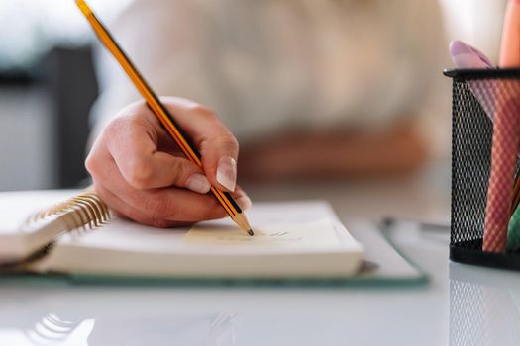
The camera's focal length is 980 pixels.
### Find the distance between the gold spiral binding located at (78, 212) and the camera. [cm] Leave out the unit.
51

